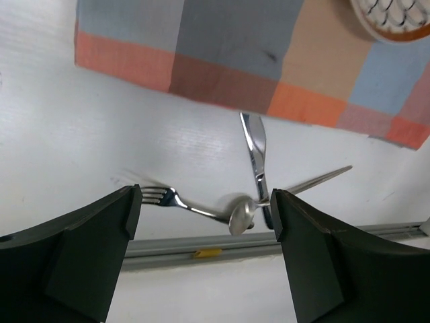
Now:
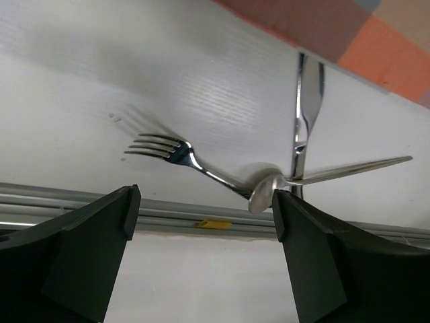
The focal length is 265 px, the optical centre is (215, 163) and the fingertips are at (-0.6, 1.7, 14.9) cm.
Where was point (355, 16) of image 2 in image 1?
[268, 85]
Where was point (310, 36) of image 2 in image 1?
[242, 102]
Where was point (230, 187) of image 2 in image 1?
[212, 217]
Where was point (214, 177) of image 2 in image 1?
[198, 212]
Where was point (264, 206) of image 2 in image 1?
[243, 228]
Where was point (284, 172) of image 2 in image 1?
[253, 197]
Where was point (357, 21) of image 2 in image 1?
[270, 87]
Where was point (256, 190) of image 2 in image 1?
[232, 216]
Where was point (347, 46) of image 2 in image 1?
[270, 103]
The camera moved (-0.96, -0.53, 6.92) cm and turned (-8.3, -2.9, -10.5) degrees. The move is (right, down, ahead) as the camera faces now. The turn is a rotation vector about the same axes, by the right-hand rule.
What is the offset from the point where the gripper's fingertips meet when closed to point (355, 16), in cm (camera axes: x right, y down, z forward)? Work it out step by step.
Same point in image 1: (268, 85)
Lens distortion: small
Corrected for the turn = (268, 85) rotated by (8.3, 2.9, 10.5) degrees = (303, 53)
Shift in x = 303 − 355 = -52 px
Pixels from centre = 303 − 215 = 88 px
Depth = (focal length × move right − pixels from centre × move ahead) ÷ shift = (265 × (-0.96) − 88 × 6.92) ÷ (-52) = (-254.4 − 608.96) ÷ (-52) = -863.36 ÷ (-52) = 16.6 cm
Right of the camera ≈ 8.9 cm
Down from the camera ≈ -9.4 cm
From the fingertips = (right, down, depth) − fingertips = (8.9, -9.4, 16.6) − (-0.6, 1.7, 14.9) = (9.5, -11.1, 1.7) cm
Is that point where the fingertips would close? no
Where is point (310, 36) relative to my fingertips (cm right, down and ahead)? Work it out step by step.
Same point in image 1: (242, 102)
Lens distortion: small
Corrected for the turn = (242, 102) rotated by (8.3, 2.9, 10.5) degrees = (272, 67)
Shift in x = 272 − 310 = -38 px
Pixels from centre = 272 − 215 = 57 px
Depth = (focal length × move right − pixels from centre × move ahead) ÷ shift = (265 × (-0.96) − 57 × 6.92) ÷ (-38) = (-254.4 − 394.44) ÷ (-38) = -648.84 ÷ (-38) = 17.1 cm
Right of the camera = (x − centre x) × depth ÷ focal length = (310 − 215) × 17.1 ÷ 265 = 6.1 cm
Down from the camera = (y − centre y) × depth ÷ focal length = (36 − 163) × 17.1 ÷ 265 = -8.2 cm
From the fingertips = (right, down, depth) − fingertips = (6.1, -8.2, 17.1) − (-0.6, 1.7, 14.9) = (6.7, -9.9, 2.2) cm
Is that point where the fingertips would close? no
